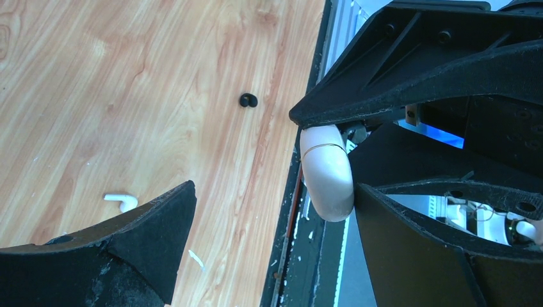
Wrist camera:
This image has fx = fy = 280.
[INFO] the white earbud seen at column 324, row 160 horizontal offset from tool tip (inches; use signs: + is right): +0.9
